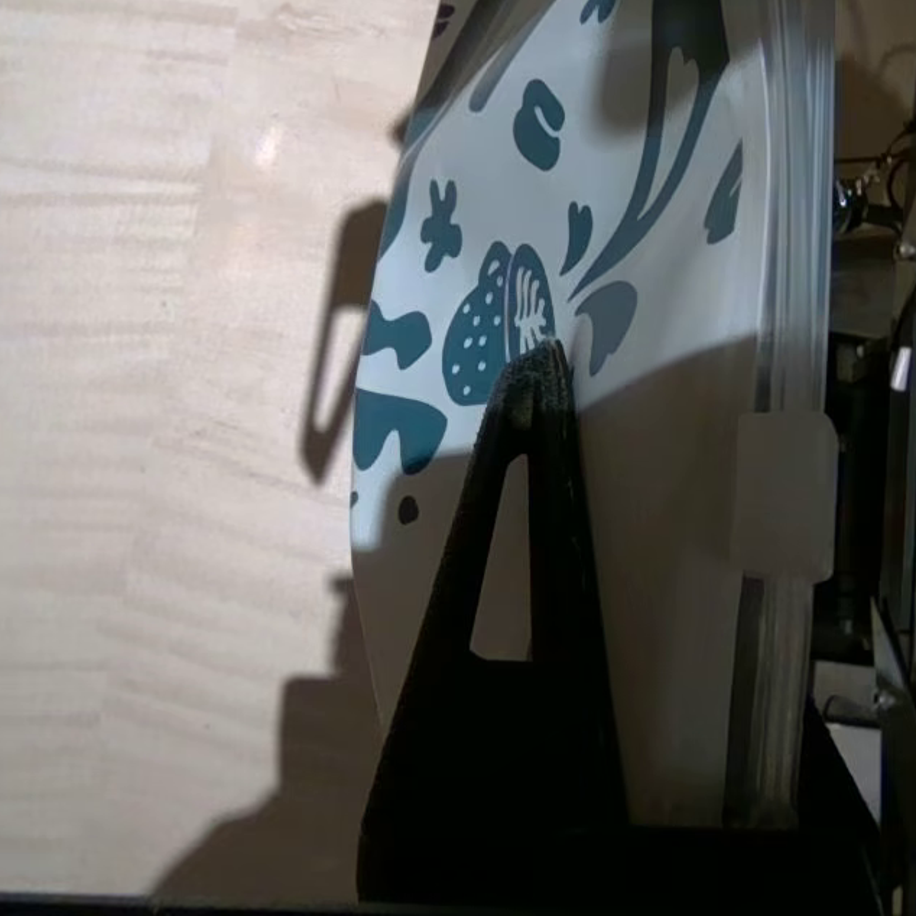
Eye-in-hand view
The bag lies at roughly 12 cm from the camera.
The zip slider is at a depth of 7 cm.
